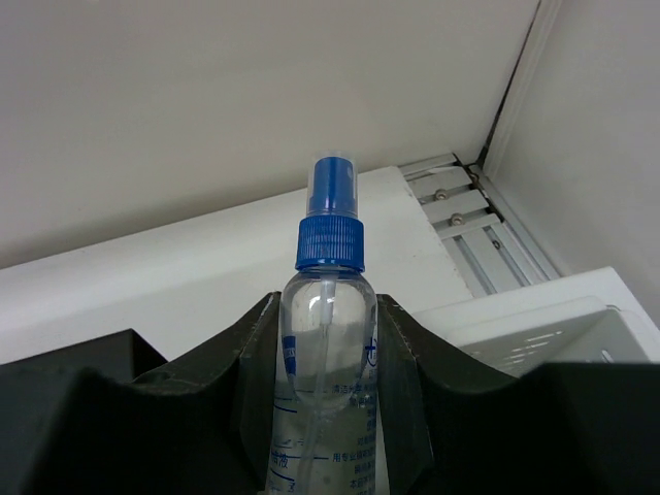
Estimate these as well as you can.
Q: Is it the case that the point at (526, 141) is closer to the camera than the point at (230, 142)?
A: No.
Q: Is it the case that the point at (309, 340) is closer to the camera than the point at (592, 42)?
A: Yes.
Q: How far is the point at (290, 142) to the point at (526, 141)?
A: 209 mm.
